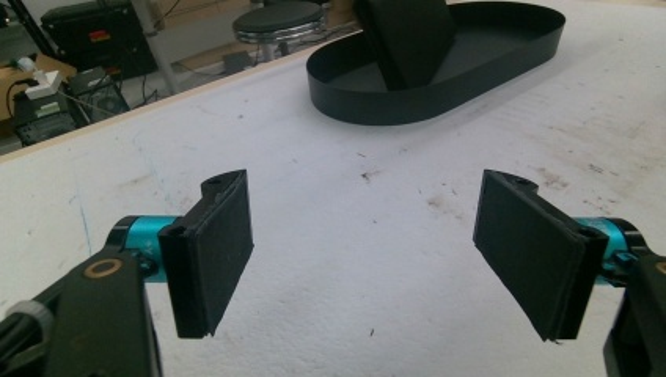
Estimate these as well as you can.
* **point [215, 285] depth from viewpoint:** 8 cm
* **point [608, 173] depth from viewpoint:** 21 cm
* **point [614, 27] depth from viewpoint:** 39 cm
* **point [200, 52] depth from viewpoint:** 180 cm
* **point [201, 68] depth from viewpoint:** 228 cm
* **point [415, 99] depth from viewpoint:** 27 cm
